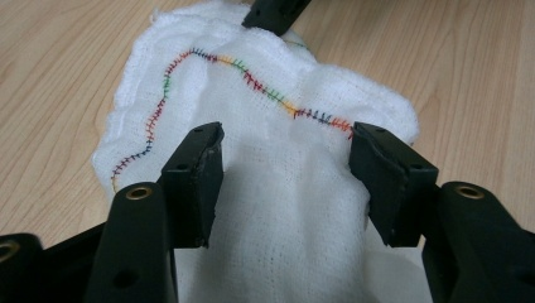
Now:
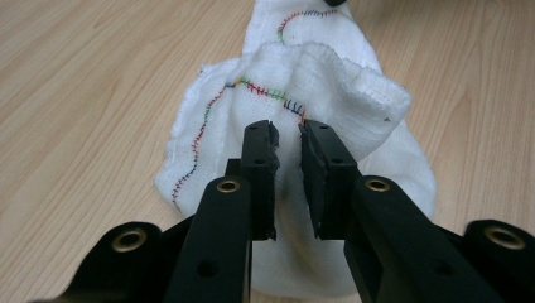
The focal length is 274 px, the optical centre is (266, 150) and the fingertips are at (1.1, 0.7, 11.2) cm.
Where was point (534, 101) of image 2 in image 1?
[510, 103]
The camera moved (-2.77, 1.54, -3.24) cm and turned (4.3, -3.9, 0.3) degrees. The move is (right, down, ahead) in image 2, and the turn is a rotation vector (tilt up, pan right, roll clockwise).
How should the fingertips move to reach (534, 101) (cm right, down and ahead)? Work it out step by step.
Same point in image 1: (510, 103)
Lens distortion: small
With the camera's turn undone = (510, 103) rotated by (-4.3, 3.9, -0.3) degrees = (543, 120)
Shift in y = 120 - 101 = 19 px
Pixels from centre = 120 - 150 = -30 px
Depth = (focal length * move down - pixels from centre * move ahead) / shift = (274 * 1.54 - (-30) * (-3.24)) / 19 = (421.96 - 97.2) / 19 = 324.76 / 19 = 17.1 cm
Right of the camera ~ 16.9 cm
Down from the camera ~ -3.1 cm
Offset = (right, down, depth) - fingertips = (16.9, -3.1, 17.1) - (1.1, 0.7, 11.2) = (15.8, -3.8, 5.9) cm
Between the fingers? no
